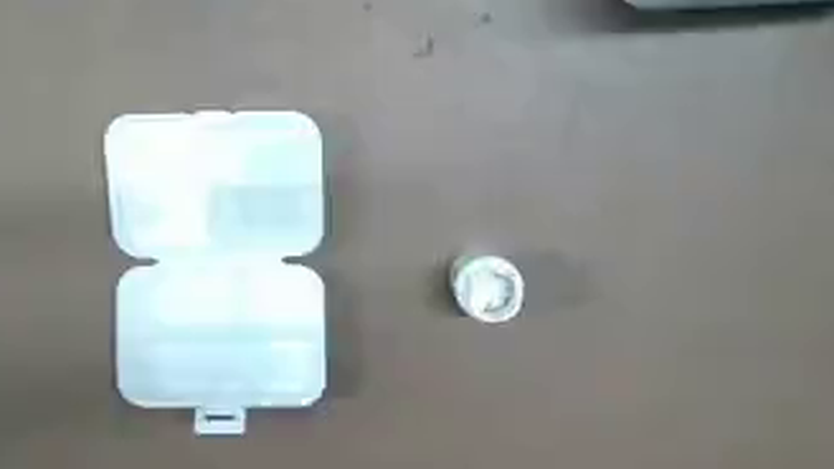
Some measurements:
Using depth, how far is the medicine bottle at pixel (487, 290) from the medicine box at pixel (216, 264)?
(a) 4.4 cm (b) 14.1 cm (c) 7.8 cm
b
Find the true width of the medicine bottle.
(a) 3.6 cm (b) 5.2 cm (c) 1.8 cm (d) 2.5 cm
a
